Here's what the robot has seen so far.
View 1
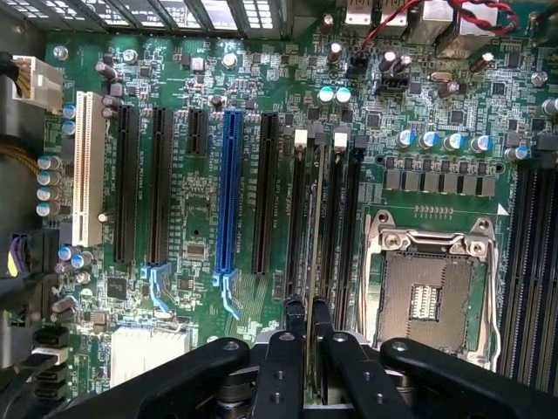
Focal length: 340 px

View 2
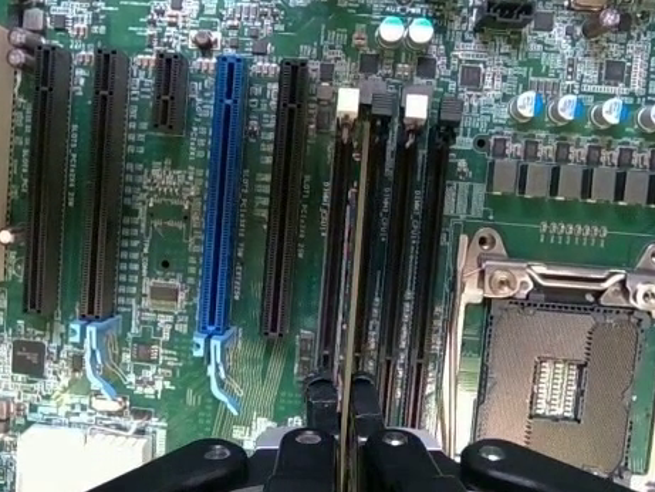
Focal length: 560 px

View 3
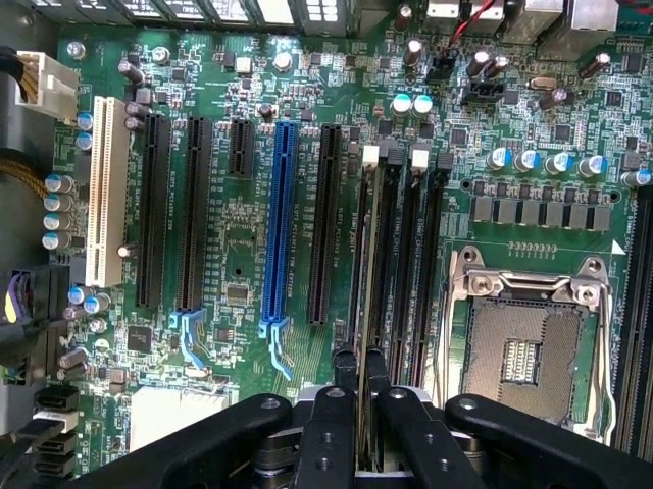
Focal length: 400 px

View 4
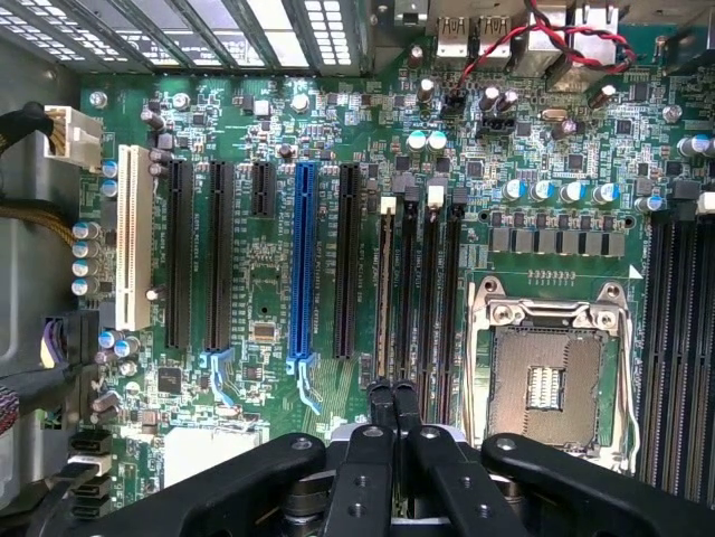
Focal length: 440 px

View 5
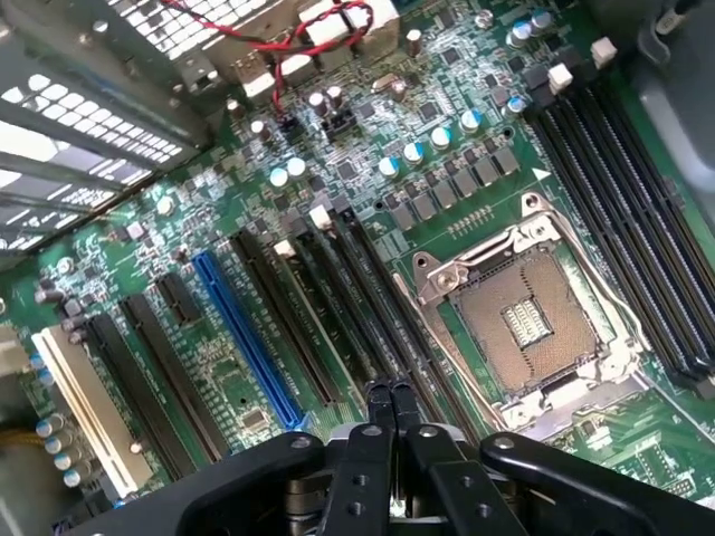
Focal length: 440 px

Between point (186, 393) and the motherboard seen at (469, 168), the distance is 6.6 inches.
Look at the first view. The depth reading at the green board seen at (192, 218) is 7.9 inches.
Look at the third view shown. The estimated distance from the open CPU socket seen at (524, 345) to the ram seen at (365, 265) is 3.2 inches.
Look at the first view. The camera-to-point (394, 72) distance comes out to 7.4 inches.
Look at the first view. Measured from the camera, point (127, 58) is 7.7 inches away.
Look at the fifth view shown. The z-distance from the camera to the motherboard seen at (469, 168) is 7.8 inches.
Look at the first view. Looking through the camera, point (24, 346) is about 8.1 inches away.
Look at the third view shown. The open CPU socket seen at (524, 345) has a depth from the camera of 7.2 inches.
